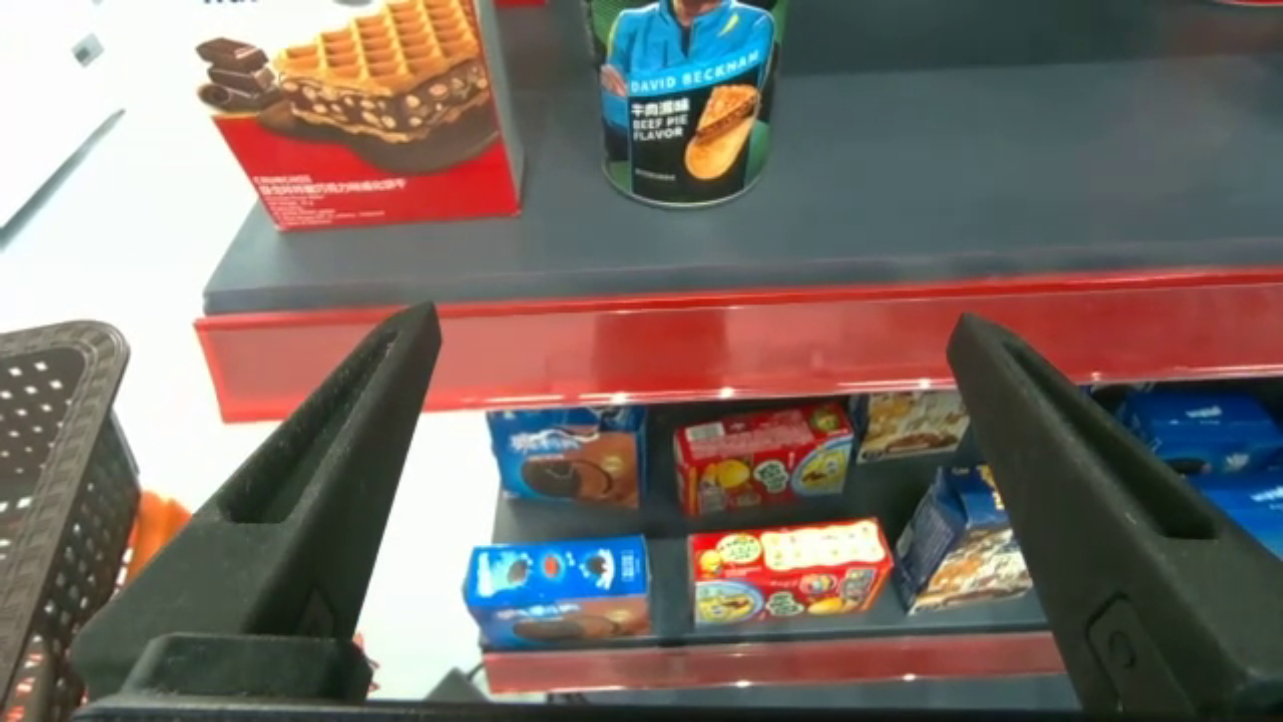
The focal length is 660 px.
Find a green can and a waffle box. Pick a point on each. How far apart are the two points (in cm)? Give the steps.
Green can: at (690, 101), depth ≈ 21.7 cm
Waffle box: at (361, 111), depth ≈ 21.2 cm
Gap in the image plane ≈ 10.7 cm
Depth gap = 21.7 - 21.2 = 0.5 cm
Total distance = sqrt(gap in the image plane^2 + depth gap^2) = sqrt(10.7^2 + 0.5^2) = 10.7 cm
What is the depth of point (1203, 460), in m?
0.48
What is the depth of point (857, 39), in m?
0.33
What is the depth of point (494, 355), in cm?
23.1
